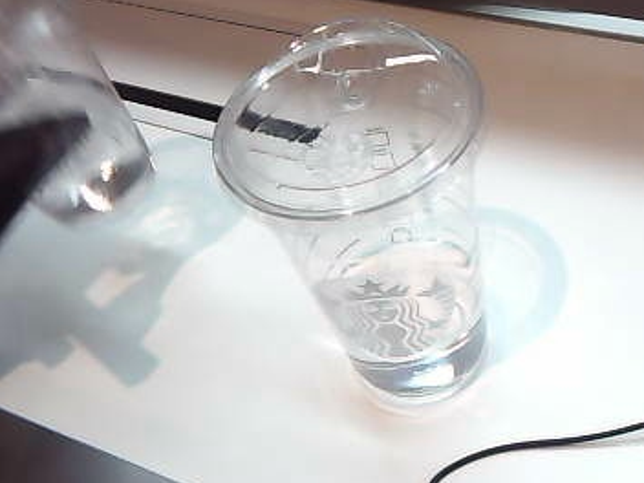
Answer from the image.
Q: Judging by the image, how wide do you think the cup seen at (x=346, y=141) is? No need to be exact.
A: 0.08 m
Q: How long does the cup seen at (x=346, y=141) measure from end to end? No need to be exact.
A: 0.14 m
